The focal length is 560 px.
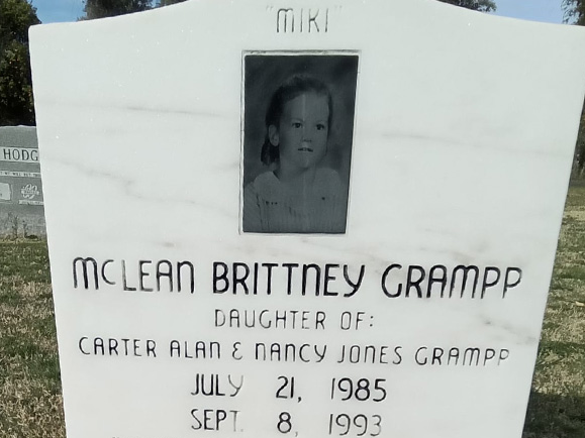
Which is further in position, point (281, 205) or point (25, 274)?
point (25, 274)

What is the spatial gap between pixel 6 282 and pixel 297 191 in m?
4.05

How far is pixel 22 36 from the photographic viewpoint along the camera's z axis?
33630mm

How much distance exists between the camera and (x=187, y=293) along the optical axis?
74.4 inches

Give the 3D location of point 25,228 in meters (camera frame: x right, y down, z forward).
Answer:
(-3.33, 0.12, 7.04)

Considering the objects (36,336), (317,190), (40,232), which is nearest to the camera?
(317,190)

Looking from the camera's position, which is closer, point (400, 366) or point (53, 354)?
point (400, 366)

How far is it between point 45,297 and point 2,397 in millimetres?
1711

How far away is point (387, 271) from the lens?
186 cm

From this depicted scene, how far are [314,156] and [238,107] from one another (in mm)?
277

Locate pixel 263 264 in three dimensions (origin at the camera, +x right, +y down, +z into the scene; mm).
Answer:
(-97, 152, 1860)

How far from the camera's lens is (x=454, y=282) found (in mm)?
1863

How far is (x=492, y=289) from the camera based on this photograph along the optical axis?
187cm

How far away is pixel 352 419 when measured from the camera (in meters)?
2.00

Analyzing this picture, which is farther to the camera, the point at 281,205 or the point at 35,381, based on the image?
the point at 35,381

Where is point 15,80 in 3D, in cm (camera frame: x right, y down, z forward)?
(-1504, -755, 3069)

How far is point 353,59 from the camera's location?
1.68m

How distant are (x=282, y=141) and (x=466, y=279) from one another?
0.76 metres

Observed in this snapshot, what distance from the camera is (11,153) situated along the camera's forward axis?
6878 millimetres

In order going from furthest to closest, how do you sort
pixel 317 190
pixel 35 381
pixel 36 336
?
1. pixel 36 336
2. pixel 35 381
3. pixel 317 190

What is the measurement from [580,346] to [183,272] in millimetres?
3073

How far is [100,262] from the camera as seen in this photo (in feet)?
6.15

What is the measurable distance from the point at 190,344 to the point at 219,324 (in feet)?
0.42
